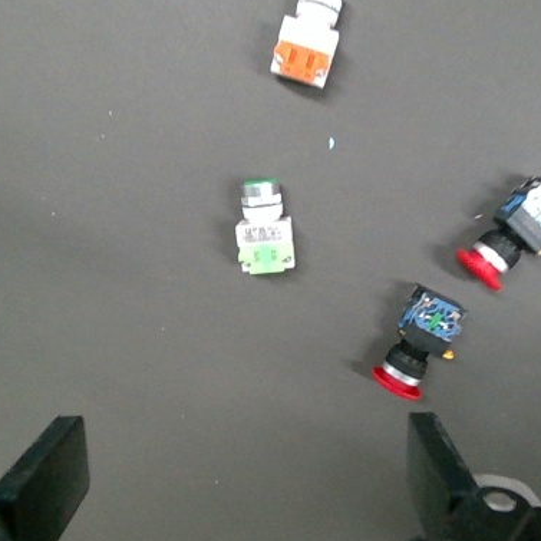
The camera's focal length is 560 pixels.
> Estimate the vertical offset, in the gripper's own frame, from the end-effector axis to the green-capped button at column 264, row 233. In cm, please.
up 4.9 cm
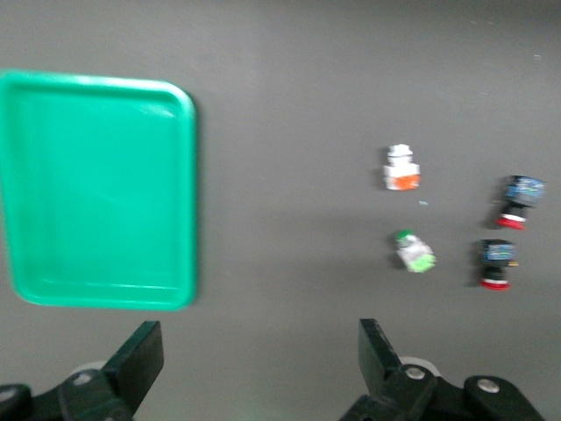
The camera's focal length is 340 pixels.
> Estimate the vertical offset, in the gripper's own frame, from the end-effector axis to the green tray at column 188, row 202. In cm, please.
up 5.1 cm
